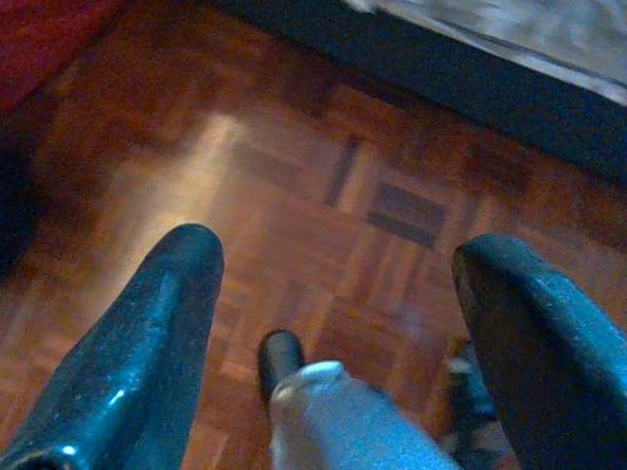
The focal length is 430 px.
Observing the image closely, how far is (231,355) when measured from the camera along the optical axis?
0.630 m

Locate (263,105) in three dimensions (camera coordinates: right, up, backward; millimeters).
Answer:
(-80, 206, -669)

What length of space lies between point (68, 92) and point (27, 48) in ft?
0.264

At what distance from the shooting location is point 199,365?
0.269 ft

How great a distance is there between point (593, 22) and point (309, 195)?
1.334 feet

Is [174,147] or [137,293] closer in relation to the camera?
[137,293]

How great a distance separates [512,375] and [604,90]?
56.7 centimetres

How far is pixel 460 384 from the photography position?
66.0 cm

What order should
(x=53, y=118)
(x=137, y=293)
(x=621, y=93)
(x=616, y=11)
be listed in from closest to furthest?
(x=137, y=293) → (x=616, y=11) → (x=621, y=93) → (x=53, y=118)

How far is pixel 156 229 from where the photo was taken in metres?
0.635

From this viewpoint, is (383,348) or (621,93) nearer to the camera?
(621,93)

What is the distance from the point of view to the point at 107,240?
24.57 inches

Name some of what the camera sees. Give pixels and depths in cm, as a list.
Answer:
- parquet floor (284, 165): 66.7 cm

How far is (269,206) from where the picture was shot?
656mm

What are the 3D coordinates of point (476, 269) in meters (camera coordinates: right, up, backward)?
(0.035, -0.007, -0.093)

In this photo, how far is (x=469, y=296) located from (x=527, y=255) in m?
0.017

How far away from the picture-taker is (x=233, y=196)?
25.64 inches

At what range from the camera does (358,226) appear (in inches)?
26.59
